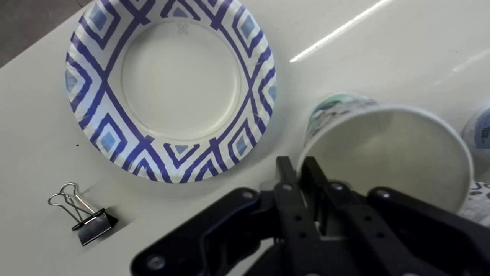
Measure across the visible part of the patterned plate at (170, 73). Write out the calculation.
True size: about 14.9 cm
Opposite edges: (67, 91), (275, 91)
Size in the image = 275 - 67 = 208 px
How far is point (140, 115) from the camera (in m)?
0.24
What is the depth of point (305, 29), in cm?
23.4
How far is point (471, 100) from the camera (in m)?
0.26
